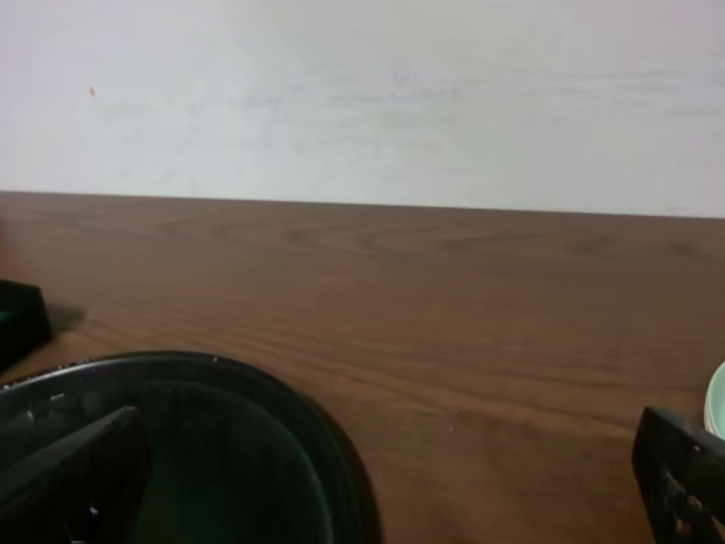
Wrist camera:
camera depth of pixel (458, 435) (m) = 0.310
pixel (71, 35) depth from viewpoint (m) = 0.709
pixel (615, 43) to pixel (444, 389) depth separation (m) = 0.127
Euclidean pixel (615, 43)–pixel (458, 435) (m) = 0.418
nearest pick (pixel (704, 71), pixel (62, 271)) = pixel (704, 71)
d(pixel (71, 35), pixel (62, 271)) (m) = 0.360
camera-to-pixel (514, 236) distance (m) = 0.538
distance between pixel (704, 71) and pixel (514, 236) (m) = 0.241
